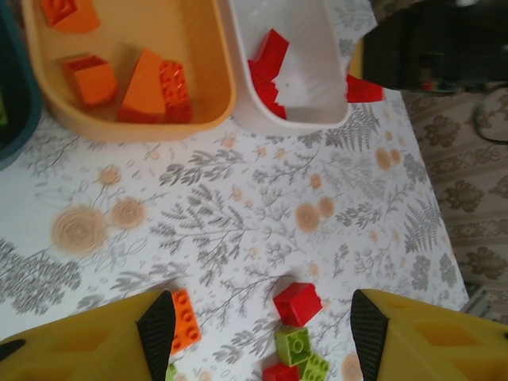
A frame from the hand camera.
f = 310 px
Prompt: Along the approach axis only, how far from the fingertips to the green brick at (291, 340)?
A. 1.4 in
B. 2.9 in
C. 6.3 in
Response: C.

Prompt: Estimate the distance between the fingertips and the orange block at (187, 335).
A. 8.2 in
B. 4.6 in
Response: A.

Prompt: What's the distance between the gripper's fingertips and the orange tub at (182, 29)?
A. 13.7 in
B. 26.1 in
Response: A.

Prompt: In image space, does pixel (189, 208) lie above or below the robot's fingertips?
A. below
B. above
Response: B.

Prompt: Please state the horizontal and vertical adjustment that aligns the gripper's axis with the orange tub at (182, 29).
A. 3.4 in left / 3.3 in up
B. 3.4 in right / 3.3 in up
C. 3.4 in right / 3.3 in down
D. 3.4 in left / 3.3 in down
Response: A.

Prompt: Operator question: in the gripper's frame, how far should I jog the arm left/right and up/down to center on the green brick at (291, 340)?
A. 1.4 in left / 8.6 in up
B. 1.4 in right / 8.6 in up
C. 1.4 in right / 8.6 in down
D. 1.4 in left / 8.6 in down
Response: C.

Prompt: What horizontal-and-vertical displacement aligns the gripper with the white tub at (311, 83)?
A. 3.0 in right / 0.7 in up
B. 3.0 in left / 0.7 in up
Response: A.

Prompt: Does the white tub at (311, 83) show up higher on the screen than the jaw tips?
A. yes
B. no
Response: A.

